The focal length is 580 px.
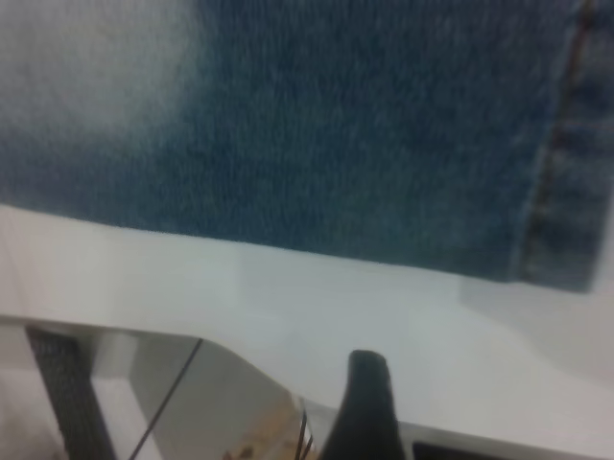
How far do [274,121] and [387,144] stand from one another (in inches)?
1.47

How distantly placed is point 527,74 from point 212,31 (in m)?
0.093

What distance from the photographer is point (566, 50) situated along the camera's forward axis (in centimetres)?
13.4

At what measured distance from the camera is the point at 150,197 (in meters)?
0.221

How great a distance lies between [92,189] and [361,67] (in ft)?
0.421

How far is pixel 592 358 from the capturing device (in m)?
0.162

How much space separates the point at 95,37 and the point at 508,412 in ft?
0.602

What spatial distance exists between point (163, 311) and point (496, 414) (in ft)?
0.443

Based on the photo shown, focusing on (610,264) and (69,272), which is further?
(69,272)

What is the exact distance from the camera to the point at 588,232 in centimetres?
14.6

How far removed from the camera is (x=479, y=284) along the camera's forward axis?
170 millimetres

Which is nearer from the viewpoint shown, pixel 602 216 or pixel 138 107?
pixel 602 216

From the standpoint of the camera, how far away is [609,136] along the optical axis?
0.136 meters

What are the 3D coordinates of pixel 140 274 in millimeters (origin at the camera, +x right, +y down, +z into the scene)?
(-67, 16, 243)

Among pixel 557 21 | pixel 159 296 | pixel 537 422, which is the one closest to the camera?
pixel 557 21

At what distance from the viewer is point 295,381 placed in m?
0.220

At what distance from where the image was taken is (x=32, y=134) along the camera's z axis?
24.0 centimetres

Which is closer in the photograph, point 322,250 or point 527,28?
point 527,28

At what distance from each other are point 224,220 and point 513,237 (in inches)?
3.86

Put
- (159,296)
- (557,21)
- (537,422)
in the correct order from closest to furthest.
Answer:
(557,21)
(537,422)
(159,296)

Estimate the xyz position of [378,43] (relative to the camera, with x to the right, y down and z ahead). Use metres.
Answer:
(0.020, -0.051, 0.155)

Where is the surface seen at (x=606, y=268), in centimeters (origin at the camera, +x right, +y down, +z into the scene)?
(7.8, 0.9, 15.0)

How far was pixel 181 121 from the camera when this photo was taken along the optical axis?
0.652ft
